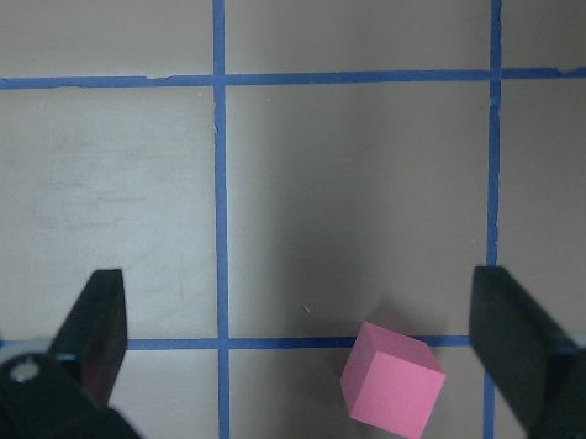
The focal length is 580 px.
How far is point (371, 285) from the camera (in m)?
0.517
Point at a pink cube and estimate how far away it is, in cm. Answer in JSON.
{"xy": [391, 377], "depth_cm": 46.0}
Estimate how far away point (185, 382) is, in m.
0.526
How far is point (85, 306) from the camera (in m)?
0.123
